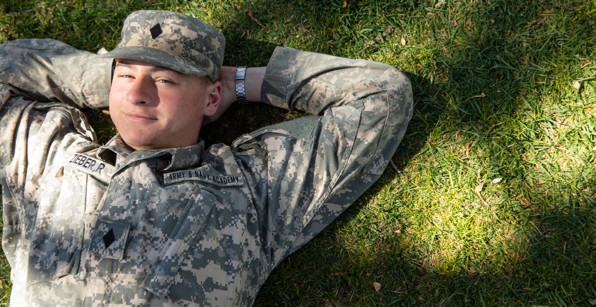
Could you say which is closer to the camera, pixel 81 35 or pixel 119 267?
pixel 119 267

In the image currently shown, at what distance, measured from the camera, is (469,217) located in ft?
10.3

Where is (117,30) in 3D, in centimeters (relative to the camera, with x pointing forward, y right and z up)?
(372, -178, 122)

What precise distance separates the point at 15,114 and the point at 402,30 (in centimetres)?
334

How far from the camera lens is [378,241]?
3252 mm

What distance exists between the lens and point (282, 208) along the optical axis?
9.32 ft

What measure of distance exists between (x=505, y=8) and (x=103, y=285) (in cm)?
377

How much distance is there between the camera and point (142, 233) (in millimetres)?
2479

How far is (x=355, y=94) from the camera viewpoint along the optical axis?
2.94 meters

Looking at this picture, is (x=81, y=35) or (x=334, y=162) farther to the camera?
(x=81, y=35)

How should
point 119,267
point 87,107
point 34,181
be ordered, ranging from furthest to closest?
point 87,107
point 34,181
point 119,267

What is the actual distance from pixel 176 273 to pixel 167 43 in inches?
64.9

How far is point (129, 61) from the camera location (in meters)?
2.71

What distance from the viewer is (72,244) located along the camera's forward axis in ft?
8.16

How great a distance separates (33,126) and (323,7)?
2.67m

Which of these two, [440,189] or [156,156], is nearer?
[156,156]

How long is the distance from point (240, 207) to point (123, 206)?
782 mm

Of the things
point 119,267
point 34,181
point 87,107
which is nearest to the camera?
point 119,267

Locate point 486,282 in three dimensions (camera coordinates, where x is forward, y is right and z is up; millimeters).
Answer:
(3045, 1526, -1044)

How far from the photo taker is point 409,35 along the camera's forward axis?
11.2ft

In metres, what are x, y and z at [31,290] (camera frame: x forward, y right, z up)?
(2.42, -1.71, -0.88)

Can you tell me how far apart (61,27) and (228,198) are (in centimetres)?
265

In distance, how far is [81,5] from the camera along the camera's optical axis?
3.76 meters
